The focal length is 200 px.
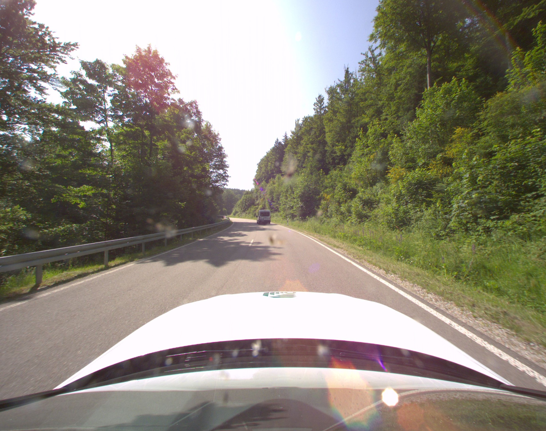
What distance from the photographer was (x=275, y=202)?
197ft

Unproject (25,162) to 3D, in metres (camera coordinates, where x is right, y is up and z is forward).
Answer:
(-17.37, 3.57, 14.13)

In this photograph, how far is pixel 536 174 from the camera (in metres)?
6.37

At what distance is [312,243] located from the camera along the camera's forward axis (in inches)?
437

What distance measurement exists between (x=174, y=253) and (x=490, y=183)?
14280mm

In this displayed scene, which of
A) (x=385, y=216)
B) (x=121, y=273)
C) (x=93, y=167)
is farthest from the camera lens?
(x=93, y=167)

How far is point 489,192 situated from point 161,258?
45.0 feet

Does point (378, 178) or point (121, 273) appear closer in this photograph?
point (121, 273)

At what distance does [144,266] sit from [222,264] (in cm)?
248

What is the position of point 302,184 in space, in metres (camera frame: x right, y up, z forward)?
(4.17, 4.72, 32.83)

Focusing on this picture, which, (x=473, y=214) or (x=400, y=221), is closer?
(x=473, y=214)

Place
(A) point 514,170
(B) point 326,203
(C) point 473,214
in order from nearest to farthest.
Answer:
1. (A) point 514,170
2. (C) point 473,214
3. (B) point 326,203

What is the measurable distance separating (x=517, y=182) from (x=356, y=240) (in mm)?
6982

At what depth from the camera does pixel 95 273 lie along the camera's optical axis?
580cm

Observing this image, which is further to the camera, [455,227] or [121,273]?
[455,227]

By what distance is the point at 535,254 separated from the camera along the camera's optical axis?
507 centimetres

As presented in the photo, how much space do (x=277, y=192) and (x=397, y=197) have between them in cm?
4857

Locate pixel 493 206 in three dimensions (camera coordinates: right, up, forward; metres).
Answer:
(7.87, 0.28, 7.41)

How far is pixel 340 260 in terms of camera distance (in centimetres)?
678

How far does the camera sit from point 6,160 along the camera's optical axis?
39.0 feet

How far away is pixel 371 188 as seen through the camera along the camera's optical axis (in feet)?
63.6

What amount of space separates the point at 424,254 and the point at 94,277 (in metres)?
10.0

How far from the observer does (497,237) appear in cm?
665
